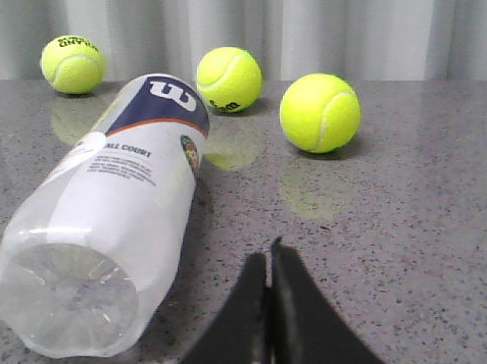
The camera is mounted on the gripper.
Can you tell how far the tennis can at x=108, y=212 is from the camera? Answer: Around 20.3 cm.
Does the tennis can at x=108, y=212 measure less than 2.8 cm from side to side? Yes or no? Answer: No.
